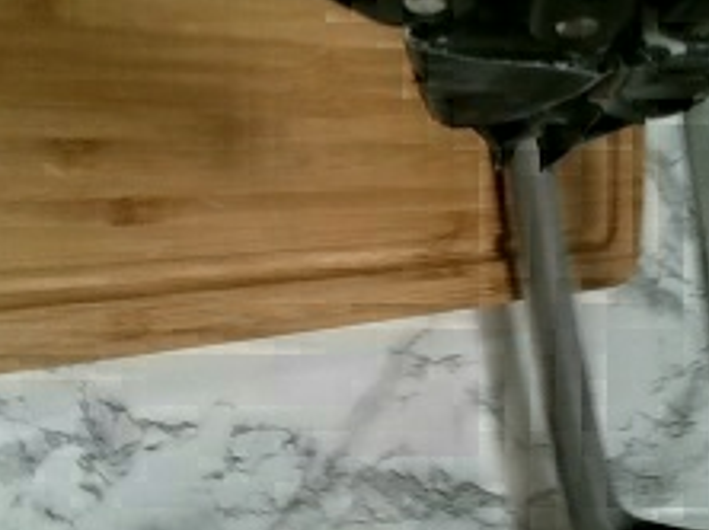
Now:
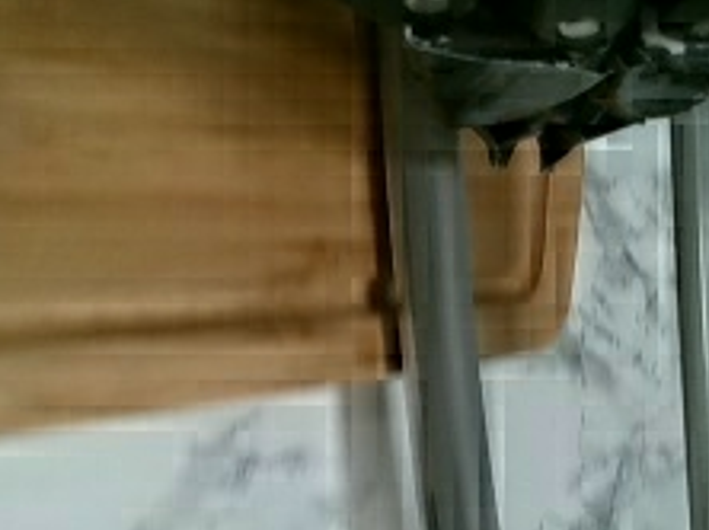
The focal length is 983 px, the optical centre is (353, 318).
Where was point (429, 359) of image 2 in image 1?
[537, 296]
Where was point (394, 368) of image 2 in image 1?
[516, 298]
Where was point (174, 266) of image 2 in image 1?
[378, 233]
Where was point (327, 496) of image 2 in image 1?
[477, 387]
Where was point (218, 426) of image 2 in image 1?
[406, 335]
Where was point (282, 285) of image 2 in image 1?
[442, 243]
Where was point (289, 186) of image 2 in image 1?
[443, 181]
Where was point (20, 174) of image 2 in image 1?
[296, 183]
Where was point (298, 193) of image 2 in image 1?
[449, 184]
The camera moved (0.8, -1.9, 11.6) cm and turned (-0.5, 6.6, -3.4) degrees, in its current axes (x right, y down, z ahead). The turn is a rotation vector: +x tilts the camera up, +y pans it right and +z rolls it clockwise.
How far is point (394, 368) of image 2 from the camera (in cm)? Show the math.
Same point in image 1: (516, 298)
Lens distortion: small
Without the rotation = (516, 298) rotated by (0.5, -6.6, 3.4) degrees = (403, 296)
Parallax in y = 296 - 368 = -72 px
Pixels from centre = 296 - 318 = -22 px
Depth = (focal length * move down - pixels from centre * move ahead) / parallax = (983 * (-1.9) - (-22) * 11.6) / (-72) = (-1867.7 - (-255.2)) / (-72) = -1612.5 / (-72) = 22.4 cm
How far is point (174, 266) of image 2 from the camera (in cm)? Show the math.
Same point in image 1: (378, 233)
Lens distortion: small
Without the rotation = (378, 233) rotated by (0.5, -6.6, 3.4) degrees = (270, 222)
Parallax in x = 270 - 174 = 96 px
Pixels from centre = 270 - 353 = -83 px
Depth = (focal length * move right - pixels from centre * move ahead) / parallax = (983 * 0.8 - (-83) * 11.6) / 96 = (786.4 - (-962.8)) / 96 = 1749.2 / 96 = 18.2 cm
